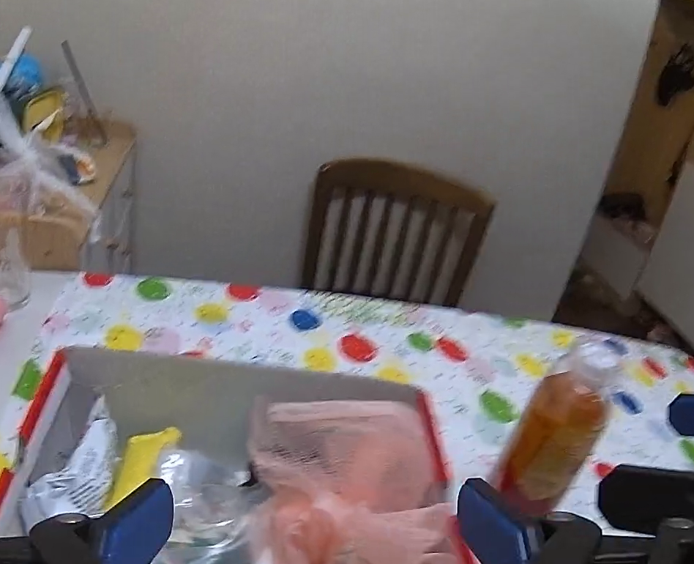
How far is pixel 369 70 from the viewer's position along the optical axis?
119.5 cm

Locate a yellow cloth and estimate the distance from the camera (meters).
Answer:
[143,458], 0.350 meters

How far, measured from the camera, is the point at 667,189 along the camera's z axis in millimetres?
2723

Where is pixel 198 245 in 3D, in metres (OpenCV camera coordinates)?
(-0.360, -0.093, 1.310)

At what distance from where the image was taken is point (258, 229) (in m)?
1.327

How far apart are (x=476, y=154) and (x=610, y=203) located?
2.109m

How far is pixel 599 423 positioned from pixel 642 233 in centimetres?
280.3

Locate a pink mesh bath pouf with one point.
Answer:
[351, 491]

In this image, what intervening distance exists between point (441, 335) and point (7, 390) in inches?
19.85

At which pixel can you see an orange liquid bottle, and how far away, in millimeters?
[555, 432], 360 millimeters

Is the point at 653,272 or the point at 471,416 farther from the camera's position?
the point at 653,272

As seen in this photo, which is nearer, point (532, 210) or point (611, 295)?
point (532, 210)

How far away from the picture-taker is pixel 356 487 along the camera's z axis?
0.297 m

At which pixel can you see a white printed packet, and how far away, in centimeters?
(79,462), 30.6 centimeters

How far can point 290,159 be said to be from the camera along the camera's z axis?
1.258 meters

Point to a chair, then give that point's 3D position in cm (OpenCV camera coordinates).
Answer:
(394, 234), at (12.2, -12.3, 139.2)

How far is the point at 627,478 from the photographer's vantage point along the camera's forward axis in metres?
0.124

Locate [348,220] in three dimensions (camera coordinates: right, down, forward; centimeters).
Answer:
(0.3, -15.2, 134.2)

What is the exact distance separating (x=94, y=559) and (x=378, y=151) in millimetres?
1279

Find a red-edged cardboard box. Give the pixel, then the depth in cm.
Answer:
[241, 384], 38.6 cm

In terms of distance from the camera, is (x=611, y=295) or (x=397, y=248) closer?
(x=397, y=248)

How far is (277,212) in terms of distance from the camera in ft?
4.315

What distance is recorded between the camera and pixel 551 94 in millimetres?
1300
